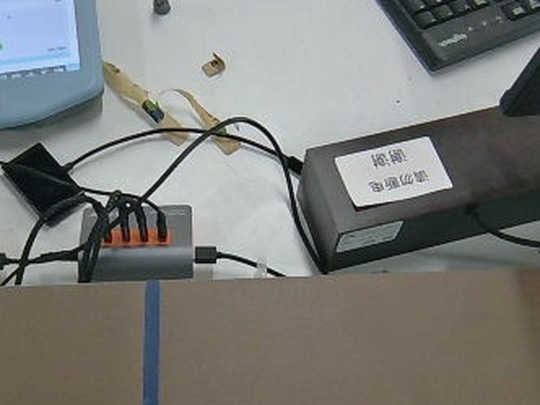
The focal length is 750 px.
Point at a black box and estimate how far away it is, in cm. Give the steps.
Pixel: (527, 169)
Endpoints: (440, 121), (467, 237)
Span in the image = sqrt((467 - 440)^2 + (237 - 121)^2) = 119 px
True span: about 9.7 cm
Depth = focal length * true span / span in the image = 750 * 9.7 / 119 = 61.1 cm
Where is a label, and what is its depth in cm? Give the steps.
Pixel: (404, 169)
Endpoints: (345, 184), (440, 160)
Span in the image = sqrt((440 - 345)^2 + (184 - 160)^2) = 98 px
True span: about 7.8 cm
Depth = focal length * true span / span in the image = 750 * 7.8 / 98 = 59.7 cm
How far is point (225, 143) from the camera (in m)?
0.68
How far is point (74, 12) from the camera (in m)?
0.71
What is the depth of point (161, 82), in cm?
71.3
